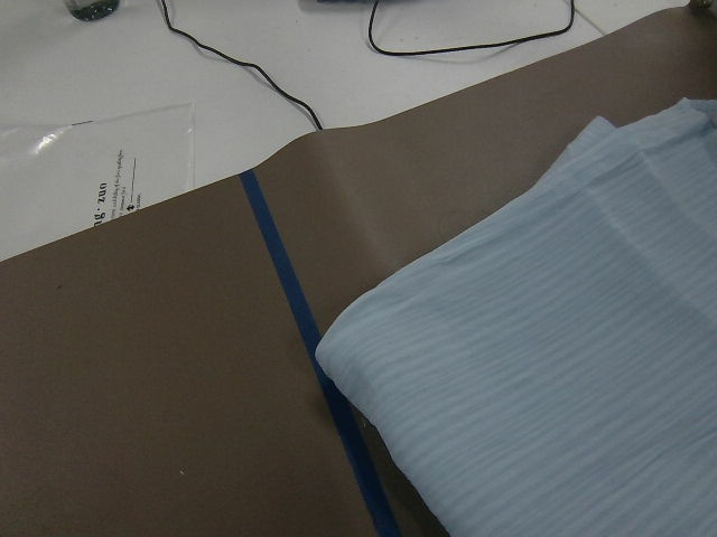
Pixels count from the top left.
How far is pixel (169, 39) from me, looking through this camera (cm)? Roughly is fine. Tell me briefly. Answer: I'd say 64 centimeters.
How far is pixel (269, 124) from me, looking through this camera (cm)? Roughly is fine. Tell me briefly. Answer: I'd say 54 centimeters.
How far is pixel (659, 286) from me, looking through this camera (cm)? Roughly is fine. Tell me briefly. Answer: I'd say 29 centimeters.
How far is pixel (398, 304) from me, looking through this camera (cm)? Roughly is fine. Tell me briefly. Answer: I'd say 27 centimeters.
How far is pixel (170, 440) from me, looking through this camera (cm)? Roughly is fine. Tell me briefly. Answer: I'd say 27 centimeters.
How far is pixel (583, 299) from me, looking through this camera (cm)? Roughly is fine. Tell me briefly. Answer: I'd say 28 centimeters.
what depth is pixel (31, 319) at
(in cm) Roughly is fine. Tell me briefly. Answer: It's roughly 32 centimeters from the lens.
